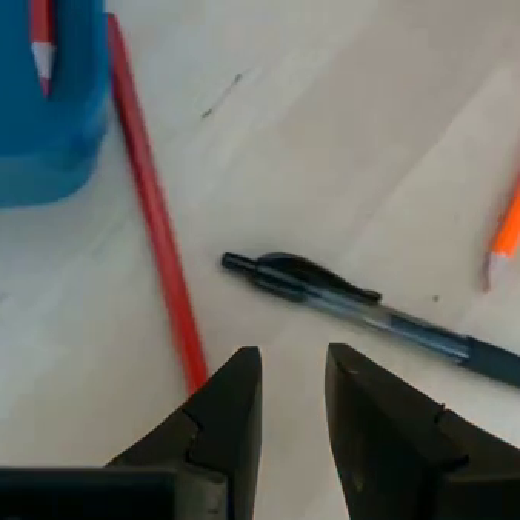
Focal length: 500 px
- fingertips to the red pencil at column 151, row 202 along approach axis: 5.5 cm
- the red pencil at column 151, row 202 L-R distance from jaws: Left: 3.6 cm
